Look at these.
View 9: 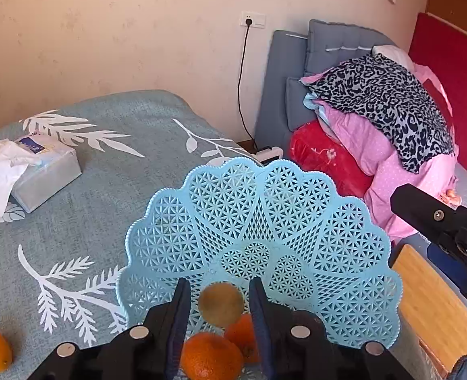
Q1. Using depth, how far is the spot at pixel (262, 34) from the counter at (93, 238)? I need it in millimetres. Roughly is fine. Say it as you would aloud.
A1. one thousand four hundred sixty millimetres

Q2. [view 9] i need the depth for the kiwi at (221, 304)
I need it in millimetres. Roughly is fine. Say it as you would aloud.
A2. one hundred fifty-five millimetres

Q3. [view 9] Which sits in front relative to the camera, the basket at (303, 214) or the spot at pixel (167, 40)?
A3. the basket at (303, 214)

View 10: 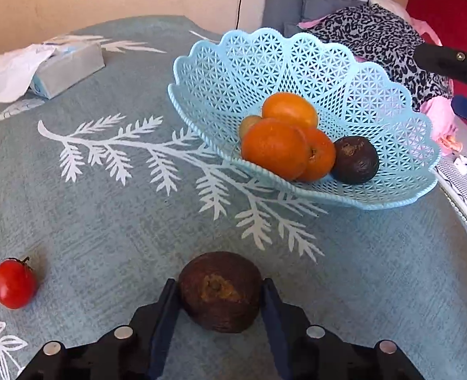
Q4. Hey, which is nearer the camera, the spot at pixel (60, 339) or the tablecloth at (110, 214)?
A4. the spot at pixel (60, 339)

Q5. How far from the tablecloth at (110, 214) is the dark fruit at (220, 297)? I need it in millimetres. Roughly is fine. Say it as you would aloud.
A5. eighty-nine millimetres

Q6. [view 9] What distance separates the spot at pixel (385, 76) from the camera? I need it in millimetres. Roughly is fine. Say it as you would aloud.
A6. one thousand one hundred thirty-nine millimetres

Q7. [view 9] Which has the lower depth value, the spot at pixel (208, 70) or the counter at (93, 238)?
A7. the counter at (93, 238)

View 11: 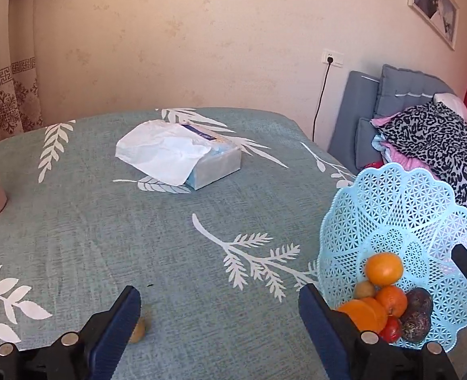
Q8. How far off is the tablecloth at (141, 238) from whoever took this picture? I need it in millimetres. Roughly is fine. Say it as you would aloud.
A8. two hundred fifty-four millimetres

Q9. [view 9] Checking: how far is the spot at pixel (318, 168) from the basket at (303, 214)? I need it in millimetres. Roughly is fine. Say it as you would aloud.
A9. one thousand one hundred seventy-two millimetres

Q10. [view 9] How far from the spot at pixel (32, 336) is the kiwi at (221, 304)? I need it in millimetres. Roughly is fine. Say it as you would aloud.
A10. one hundred seventy millimetres

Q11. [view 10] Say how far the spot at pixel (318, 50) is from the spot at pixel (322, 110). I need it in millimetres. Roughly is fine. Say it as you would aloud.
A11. seventy-two millimetres

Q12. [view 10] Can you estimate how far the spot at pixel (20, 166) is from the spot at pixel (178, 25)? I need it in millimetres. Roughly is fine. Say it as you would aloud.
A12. three hundred eighty-four millimetres

